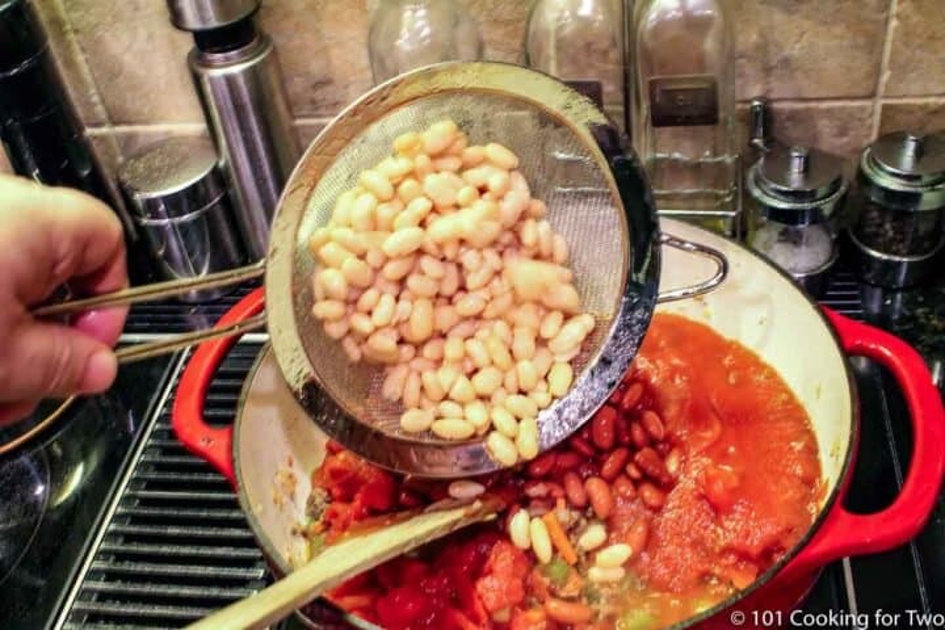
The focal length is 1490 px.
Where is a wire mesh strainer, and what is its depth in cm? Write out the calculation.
Pixel: (554, 177)
Edges: (124, 356), (643, 183)
Size in pixels = sqrt((643 - 124)**2 + (356 - 183)**2) = 547 px
Real size ~ 28.5 cm
Depth = focal length * real size / size in pixels = 1490 * 28.5 / 547 = 77.6 cm
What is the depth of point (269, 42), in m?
0.899
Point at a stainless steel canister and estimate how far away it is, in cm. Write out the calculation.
Pixel: (183, 210)
Edges: (156, 143), (217, 297)
Size in pixels = sqrt((217 - 156)**2 + (297 - 143)**2) = 166 px
Real size ~ 10.4 cm
Depth = focal length * real size / size in pixels = 1490 * 10.4 / 166 = 93.3 cm
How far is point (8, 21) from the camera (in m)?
0.872
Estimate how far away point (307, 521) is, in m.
0.830
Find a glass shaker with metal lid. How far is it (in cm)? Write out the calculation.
Pixel: (797, 211)
Edges: (790, 147), (810, 293)
Size in pixels = sqrt((810 - 790)**2 + (293 - 147)**2) = 147 px
Real size ~ 8.4 cm
Depth = focal length * real size / size in pixels = 1490 * 8.4 / 147 = 85.1 cm
